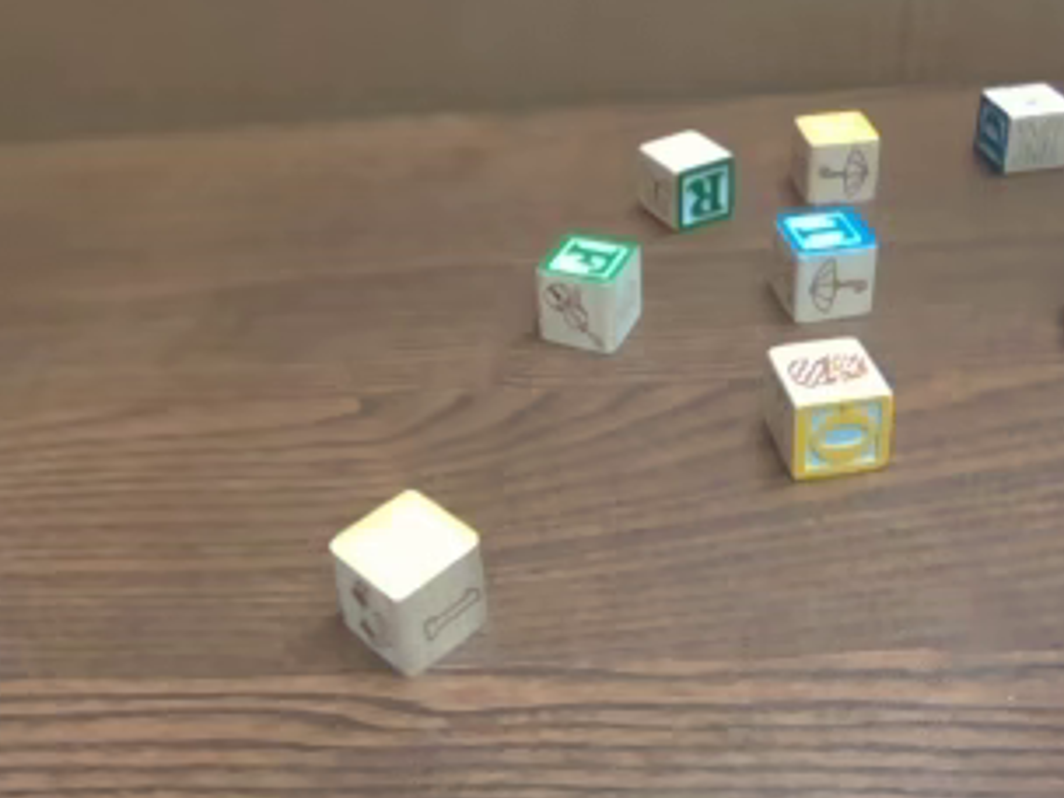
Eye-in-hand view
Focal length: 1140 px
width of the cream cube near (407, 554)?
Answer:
0.041 m
